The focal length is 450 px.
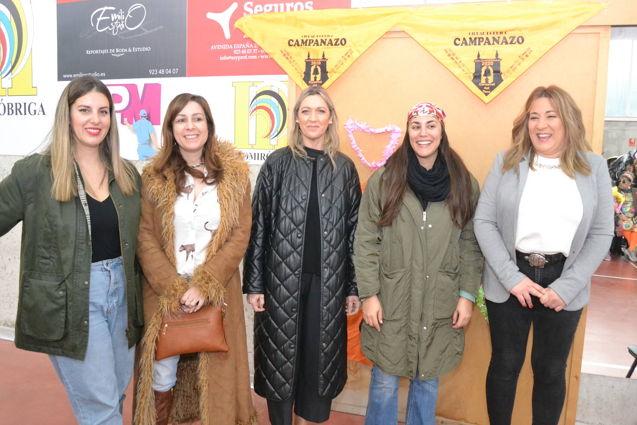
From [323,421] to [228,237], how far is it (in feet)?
3.43

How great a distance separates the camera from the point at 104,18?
337 cm

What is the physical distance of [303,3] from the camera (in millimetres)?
2875

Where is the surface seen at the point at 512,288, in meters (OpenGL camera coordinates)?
(0.86, -0.34, -1.99)

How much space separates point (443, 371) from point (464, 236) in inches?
25.0

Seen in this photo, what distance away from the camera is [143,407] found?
2.03 metres

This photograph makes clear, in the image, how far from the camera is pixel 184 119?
2029 mm

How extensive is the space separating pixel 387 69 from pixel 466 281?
1.41 m

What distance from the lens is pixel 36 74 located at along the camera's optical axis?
3611 mm

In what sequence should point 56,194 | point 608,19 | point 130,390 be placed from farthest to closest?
point 130,390
point 608,19
point 56,194

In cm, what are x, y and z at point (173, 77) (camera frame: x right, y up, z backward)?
(-105, 98, -323)

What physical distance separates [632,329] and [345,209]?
127 inches

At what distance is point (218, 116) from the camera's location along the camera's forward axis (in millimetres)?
3160

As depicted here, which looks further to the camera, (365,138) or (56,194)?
(365,138)

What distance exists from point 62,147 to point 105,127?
0.19m

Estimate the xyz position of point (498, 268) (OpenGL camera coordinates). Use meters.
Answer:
(0.81, -0.25, -2.01)

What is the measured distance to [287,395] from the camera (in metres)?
2.17

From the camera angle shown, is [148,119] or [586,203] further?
[148,119]

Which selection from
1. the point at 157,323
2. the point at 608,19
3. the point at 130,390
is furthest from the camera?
the point at 130,390

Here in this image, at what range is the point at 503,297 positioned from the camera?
206cm

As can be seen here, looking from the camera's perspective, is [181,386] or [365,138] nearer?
[181,386]

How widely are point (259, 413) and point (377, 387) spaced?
1024 millimetres

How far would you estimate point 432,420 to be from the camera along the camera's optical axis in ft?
7.04
